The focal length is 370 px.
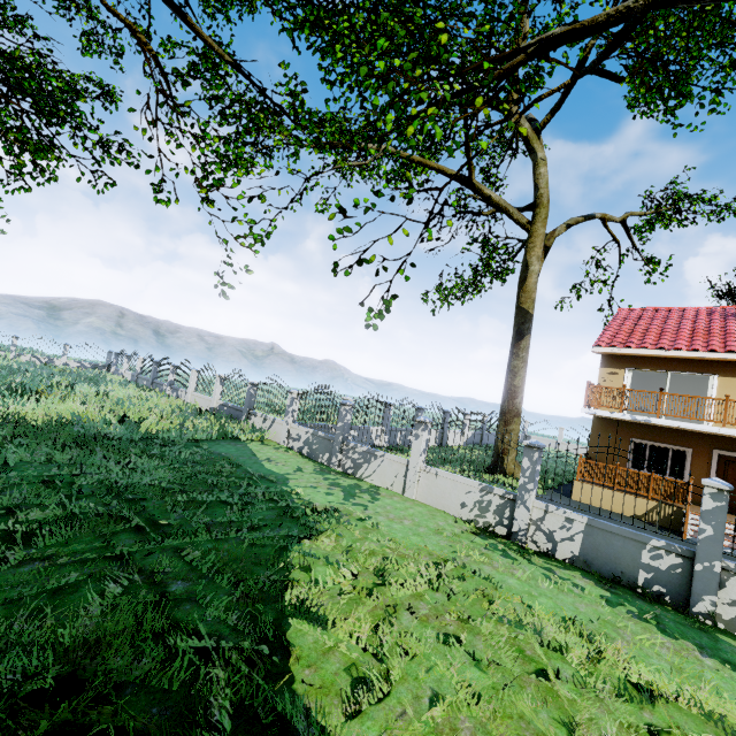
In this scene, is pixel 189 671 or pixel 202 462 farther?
pixel 202 462

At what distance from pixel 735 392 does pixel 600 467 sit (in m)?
5.58

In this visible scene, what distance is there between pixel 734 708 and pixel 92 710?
6309 millimetres

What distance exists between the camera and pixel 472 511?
31.6ft

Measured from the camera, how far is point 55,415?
39.1 ft

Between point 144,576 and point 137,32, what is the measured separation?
11.8 metres

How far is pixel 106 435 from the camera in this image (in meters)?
10.9

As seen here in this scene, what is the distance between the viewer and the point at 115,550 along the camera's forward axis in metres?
5.30

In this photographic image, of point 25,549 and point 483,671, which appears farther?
point 25,549

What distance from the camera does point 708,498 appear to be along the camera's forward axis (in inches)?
264

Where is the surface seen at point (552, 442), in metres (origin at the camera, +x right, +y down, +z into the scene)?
(17.54, 7.05, 34.97)

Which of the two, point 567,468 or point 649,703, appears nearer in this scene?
point 649,703

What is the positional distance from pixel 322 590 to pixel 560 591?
14.3 ft

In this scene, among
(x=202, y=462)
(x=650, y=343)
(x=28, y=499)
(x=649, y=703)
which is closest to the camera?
(x=649, y=703)

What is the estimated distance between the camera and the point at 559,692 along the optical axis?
3891mm

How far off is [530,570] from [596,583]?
4.89 ft

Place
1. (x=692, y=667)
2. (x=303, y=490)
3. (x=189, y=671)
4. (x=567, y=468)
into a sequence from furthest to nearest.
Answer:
(x=567, y=468) → (x=303, y=490) → (x=692, y=667) → (x=189, y=671)

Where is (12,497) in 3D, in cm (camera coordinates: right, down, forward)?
(-601, 218, 621)

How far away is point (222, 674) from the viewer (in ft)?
10.8

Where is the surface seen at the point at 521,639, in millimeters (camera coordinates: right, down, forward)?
(2006, 3554, 4809)

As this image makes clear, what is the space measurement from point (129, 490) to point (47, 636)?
4404 mm

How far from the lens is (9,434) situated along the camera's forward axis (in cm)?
957

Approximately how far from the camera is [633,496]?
14000mm
